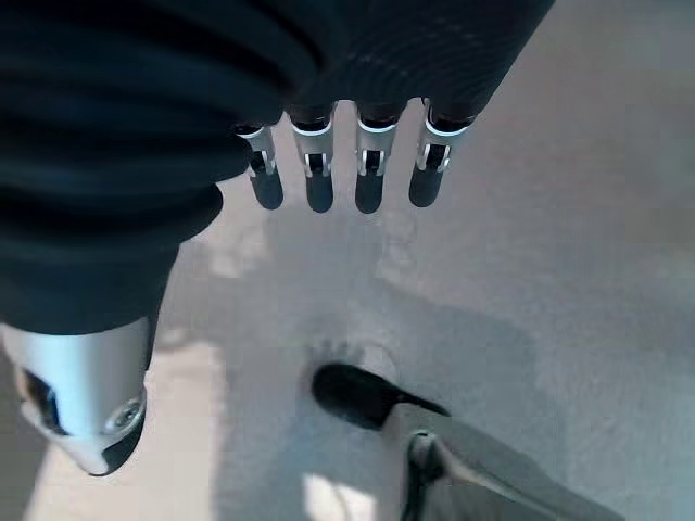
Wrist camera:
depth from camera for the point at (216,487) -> Roughly 45cm
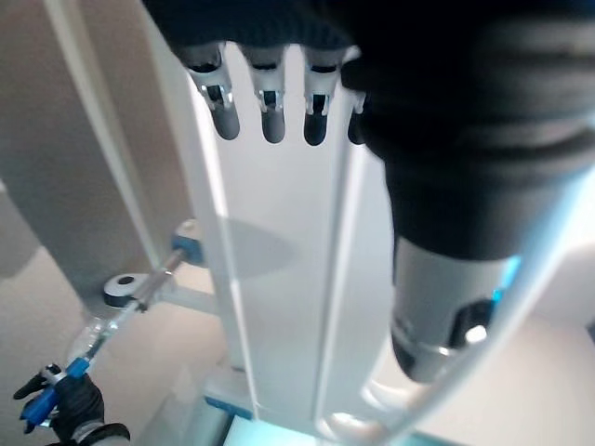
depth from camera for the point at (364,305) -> Roughly 31cm
